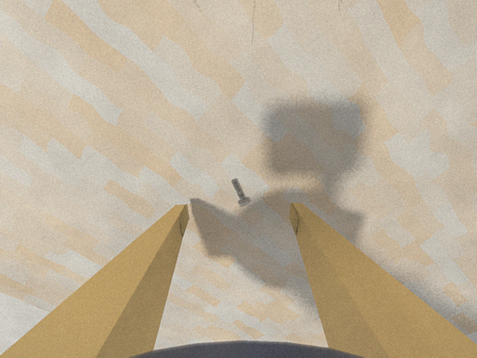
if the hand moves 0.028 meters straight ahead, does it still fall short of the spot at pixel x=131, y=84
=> No
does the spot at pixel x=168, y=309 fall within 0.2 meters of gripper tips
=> Yes
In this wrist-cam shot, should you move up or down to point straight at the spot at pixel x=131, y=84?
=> Up
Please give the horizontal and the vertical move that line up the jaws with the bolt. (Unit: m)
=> Right: 0.002 meters; up: 0.003 meters
